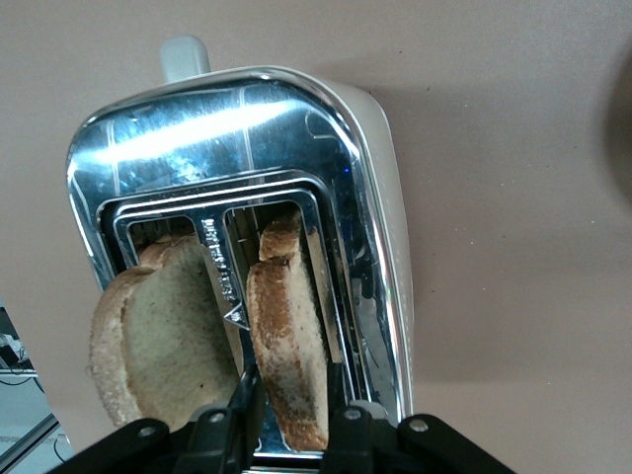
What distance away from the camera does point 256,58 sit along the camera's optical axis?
0.32 meters

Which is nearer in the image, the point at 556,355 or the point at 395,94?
the point at 395,94

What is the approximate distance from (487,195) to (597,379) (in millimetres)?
206

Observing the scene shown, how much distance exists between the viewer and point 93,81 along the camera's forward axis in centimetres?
35.5

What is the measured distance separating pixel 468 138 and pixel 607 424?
1.001 feet

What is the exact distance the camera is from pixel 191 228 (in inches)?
7.37

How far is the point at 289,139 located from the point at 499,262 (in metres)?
0.26

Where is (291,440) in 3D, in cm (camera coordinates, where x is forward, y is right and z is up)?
(15.8, -1.1, -8.3)

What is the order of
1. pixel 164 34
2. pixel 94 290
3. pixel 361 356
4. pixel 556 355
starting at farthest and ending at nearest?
pixel 94 290 → pixel 556 355 → pixel 164 34 → pixel 361 356

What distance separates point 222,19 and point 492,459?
34.6cm

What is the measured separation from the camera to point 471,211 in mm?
323

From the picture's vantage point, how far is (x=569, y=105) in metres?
0.28

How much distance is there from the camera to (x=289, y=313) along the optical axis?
5.53 inches

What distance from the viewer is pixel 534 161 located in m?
0.30

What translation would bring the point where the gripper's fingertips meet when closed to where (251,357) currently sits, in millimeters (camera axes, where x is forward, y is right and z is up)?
(31, -24, 3)

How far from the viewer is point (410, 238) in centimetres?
34.2

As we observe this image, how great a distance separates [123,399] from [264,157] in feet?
0.38

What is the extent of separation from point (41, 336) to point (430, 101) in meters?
0.53

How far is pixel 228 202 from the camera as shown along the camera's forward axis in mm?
165

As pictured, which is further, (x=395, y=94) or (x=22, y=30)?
(x=22, y=30)

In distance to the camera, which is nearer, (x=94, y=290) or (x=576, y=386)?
(x=576, y=386)

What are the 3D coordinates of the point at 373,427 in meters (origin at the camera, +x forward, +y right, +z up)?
(0.118, 0.017, -0.058)

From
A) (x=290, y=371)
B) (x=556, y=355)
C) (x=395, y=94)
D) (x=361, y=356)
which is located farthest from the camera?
(x=556, y=355)

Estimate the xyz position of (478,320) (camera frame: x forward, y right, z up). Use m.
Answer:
(0.355, 0.148, -0.074)

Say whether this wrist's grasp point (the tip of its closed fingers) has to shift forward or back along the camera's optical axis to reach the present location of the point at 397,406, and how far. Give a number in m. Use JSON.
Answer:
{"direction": "forward", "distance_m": 0.025}

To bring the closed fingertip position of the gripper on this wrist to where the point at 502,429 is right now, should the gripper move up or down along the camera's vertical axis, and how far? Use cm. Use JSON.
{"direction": "down", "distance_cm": 13.0}

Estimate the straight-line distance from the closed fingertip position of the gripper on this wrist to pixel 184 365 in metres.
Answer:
0.06
